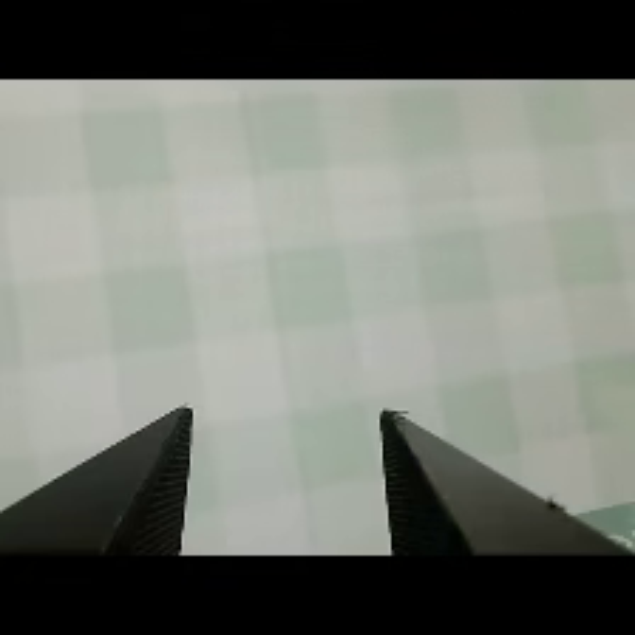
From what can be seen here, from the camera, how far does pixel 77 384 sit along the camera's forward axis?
0.317m

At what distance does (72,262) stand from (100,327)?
0.034 metres

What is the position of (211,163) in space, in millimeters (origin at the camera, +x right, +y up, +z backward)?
(-42, 83, -341)

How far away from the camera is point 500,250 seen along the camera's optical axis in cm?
37.0

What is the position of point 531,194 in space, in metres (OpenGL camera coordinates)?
(0.131, 0.075, -0.379)

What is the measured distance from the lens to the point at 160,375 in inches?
12.79

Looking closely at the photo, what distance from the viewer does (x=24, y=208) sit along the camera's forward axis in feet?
1.050

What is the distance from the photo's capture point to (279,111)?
13.83 inches

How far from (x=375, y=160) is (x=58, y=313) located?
0.585 ft

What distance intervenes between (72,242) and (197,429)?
4.21 inches

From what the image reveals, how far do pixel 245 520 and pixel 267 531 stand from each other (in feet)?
0.040

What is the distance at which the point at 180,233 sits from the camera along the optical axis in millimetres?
334

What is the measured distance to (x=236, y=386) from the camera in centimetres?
33.2

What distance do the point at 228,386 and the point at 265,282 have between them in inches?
2.18

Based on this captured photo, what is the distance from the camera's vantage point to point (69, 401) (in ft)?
1.034

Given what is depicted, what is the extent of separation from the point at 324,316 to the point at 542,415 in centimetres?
12.9

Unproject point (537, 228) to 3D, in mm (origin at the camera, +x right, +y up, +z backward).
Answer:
(133, 56, -377)

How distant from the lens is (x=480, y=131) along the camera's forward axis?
0.374 meters
